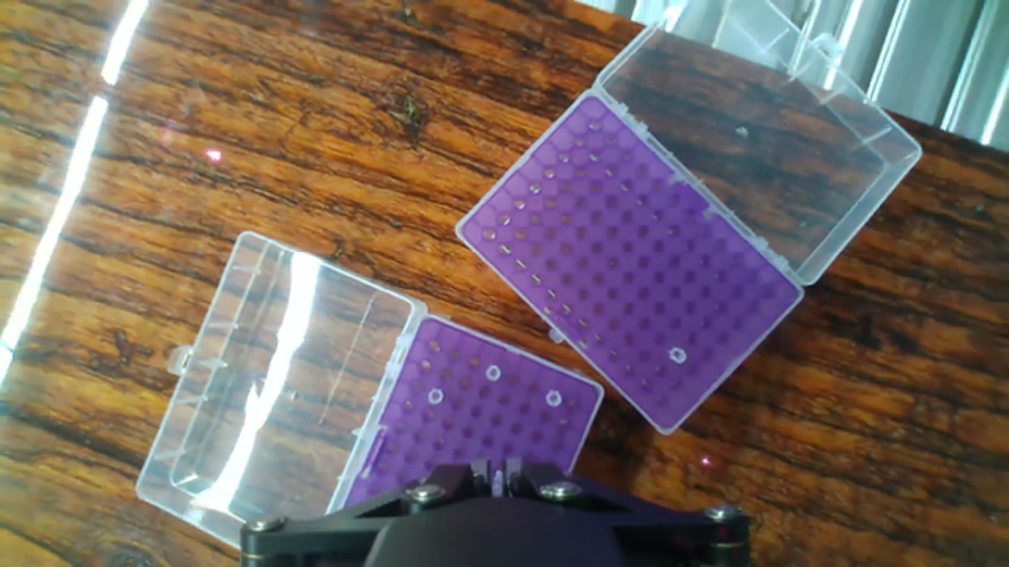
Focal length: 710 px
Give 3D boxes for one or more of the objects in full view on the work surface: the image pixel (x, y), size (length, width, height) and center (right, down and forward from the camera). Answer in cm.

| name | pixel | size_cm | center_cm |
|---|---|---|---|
| purple tube rack box | [308, 386] | [17.4, 13.0, 4.5] | [-6.4, 6.8, 31.2] |

